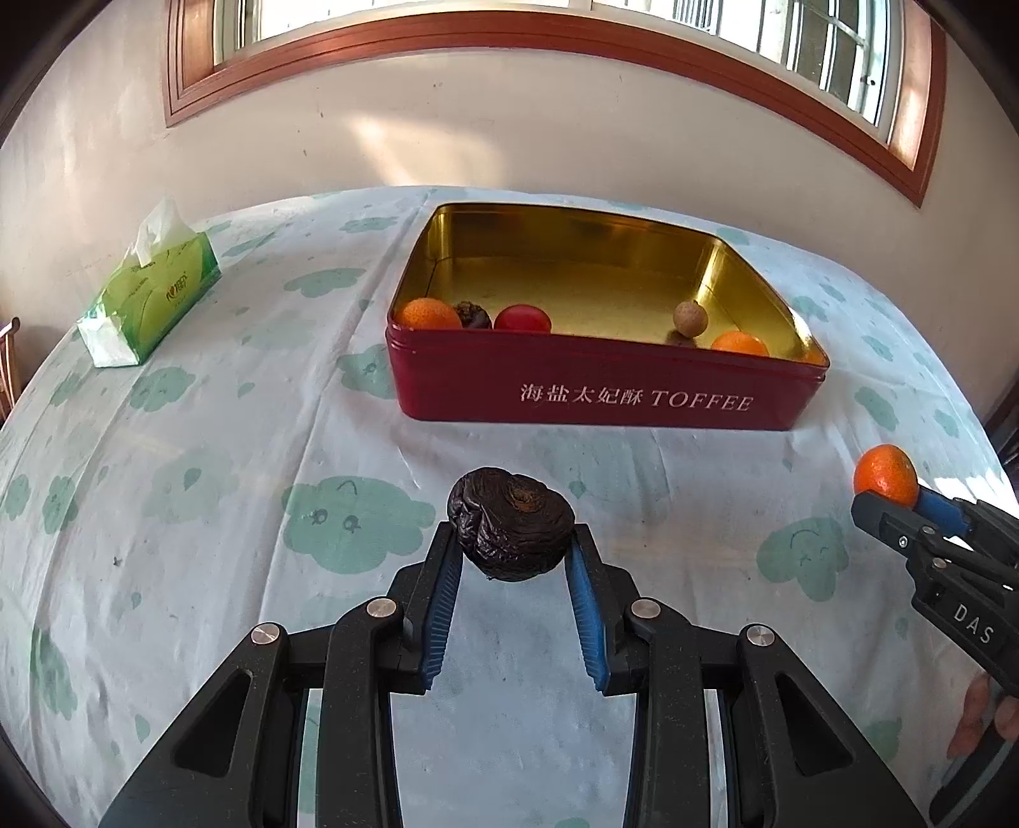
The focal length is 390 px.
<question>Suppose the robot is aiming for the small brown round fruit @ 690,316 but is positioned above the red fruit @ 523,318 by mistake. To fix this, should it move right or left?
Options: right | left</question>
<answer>right</answer>
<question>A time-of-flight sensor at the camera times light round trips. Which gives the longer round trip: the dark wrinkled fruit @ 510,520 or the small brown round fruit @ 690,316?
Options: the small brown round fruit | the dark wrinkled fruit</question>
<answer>the small brown round fruit</answer>
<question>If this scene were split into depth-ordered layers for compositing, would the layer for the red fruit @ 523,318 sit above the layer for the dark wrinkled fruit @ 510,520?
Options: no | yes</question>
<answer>no</answer>
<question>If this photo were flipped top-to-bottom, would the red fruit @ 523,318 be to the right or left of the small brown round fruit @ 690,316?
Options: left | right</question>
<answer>left</answer>
